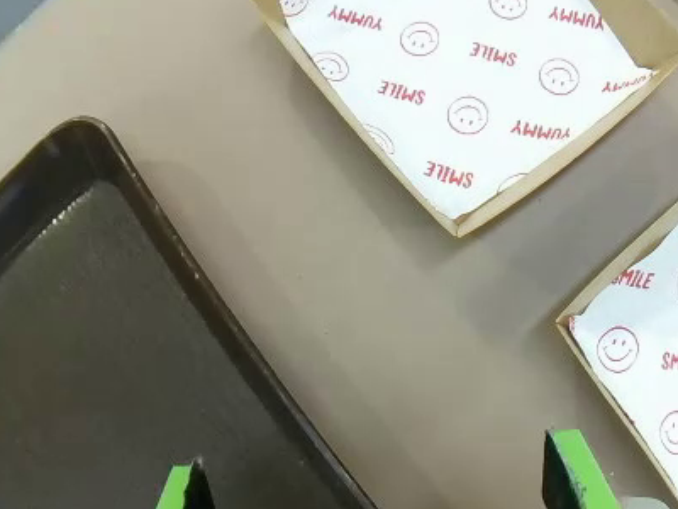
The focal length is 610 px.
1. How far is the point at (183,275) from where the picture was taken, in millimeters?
260 mm
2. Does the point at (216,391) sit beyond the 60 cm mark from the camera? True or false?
false
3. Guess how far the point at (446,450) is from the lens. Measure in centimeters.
23.3 cm
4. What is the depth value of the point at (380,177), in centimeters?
25.7 cm
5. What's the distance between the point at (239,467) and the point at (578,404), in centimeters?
14.1 cm
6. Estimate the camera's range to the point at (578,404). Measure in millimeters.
226 mm
